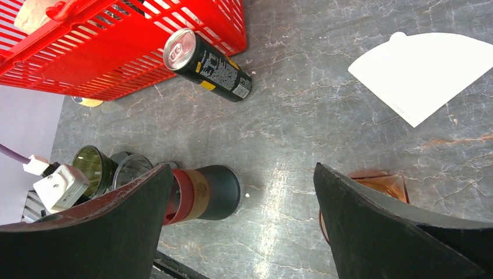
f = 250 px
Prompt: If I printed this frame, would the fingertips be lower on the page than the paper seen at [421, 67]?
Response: Yes.

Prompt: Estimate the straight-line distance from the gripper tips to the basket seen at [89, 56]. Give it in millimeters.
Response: Approximately 356 millimeters.

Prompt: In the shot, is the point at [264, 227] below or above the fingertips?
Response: In the shot, the point at [264, 227] is below the fingertips.

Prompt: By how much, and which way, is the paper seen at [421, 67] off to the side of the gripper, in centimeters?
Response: Best guess: 22.4 centimeters right.

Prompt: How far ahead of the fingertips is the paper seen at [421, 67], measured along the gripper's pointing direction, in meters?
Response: Close to 0.184 meters.

